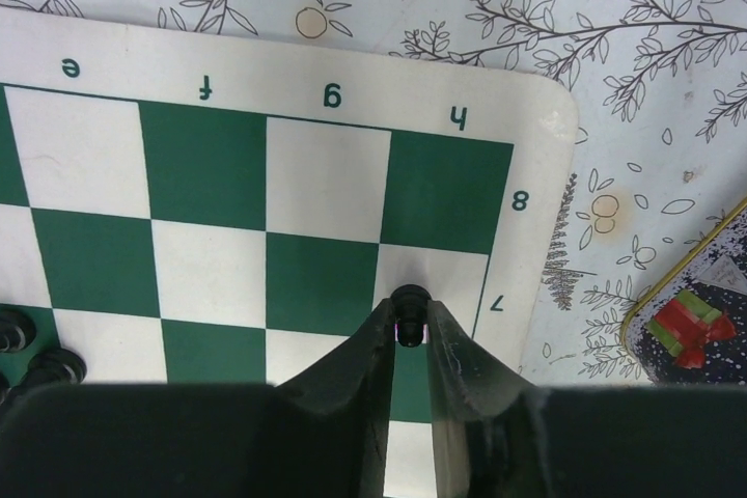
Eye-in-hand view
end effector proximity winner the board near [227, 182] vs the small black pawn near [7, 331]	board
